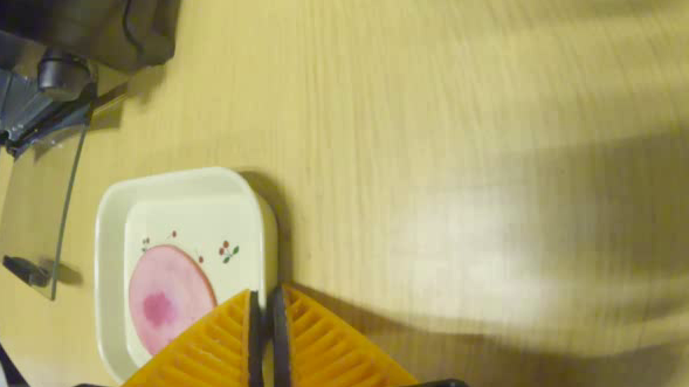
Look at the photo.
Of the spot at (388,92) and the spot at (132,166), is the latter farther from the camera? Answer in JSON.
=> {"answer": true}
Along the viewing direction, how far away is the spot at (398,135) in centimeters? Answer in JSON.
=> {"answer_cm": 13.8}
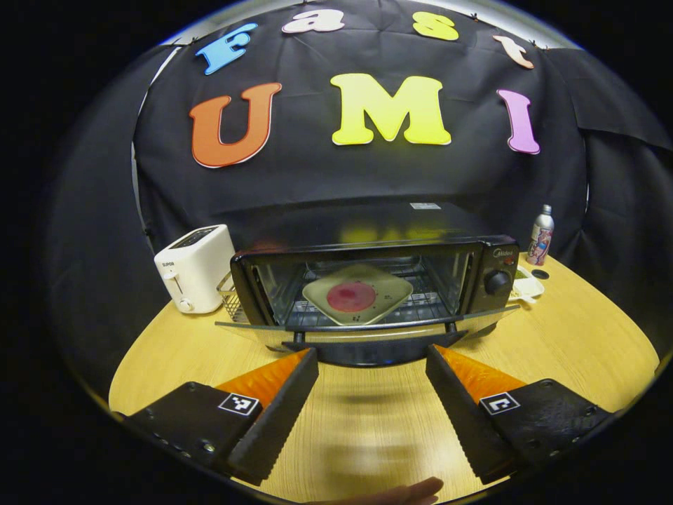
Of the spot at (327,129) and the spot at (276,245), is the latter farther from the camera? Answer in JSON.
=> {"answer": false}
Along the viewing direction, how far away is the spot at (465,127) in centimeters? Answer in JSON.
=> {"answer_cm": 45.0}
